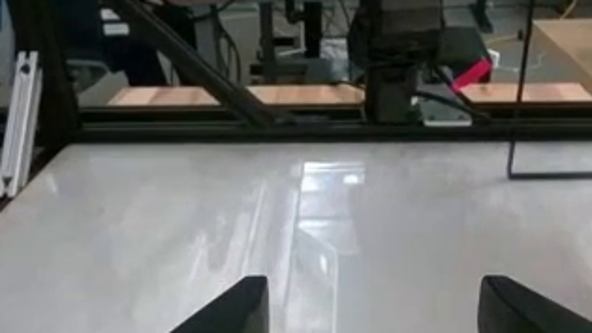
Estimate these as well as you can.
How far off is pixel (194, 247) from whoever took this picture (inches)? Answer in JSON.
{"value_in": 19.9}

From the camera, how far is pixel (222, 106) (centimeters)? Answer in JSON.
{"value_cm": 67.9}

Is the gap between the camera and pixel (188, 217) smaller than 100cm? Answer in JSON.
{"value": true}

